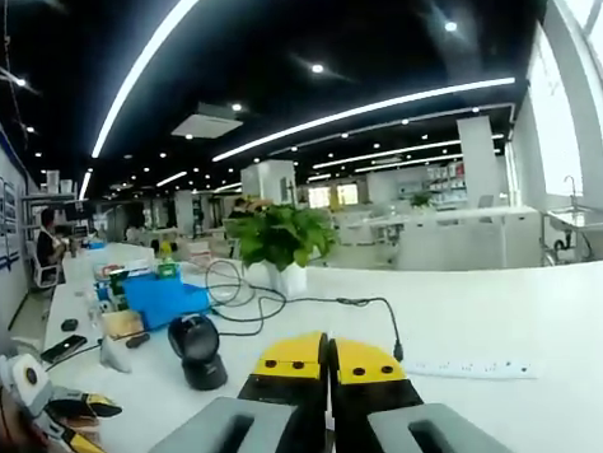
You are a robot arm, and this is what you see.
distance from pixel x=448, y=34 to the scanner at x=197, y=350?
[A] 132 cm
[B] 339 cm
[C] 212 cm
[B] 339 cm
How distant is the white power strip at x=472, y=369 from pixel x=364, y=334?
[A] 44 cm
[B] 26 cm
[B] 26 cm
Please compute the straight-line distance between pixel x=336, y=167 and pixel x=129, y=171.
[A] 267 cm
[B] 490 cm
[B] 490 cm
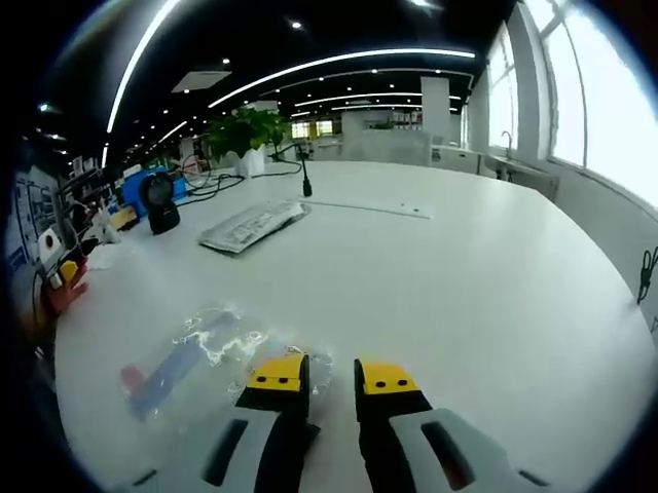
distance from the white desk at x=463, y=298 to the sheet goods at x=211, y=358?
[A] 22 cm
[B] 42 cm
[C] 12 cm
[A] 22 cm
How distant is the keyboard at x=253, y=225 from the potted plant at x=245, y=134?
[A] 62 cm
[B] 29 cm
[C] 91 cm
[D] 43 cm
[A] 62 cm
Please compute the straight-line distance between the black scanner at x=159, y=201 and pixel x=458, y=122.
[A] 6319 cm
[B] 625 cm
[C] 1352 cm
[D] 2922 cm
[B] 625 cm
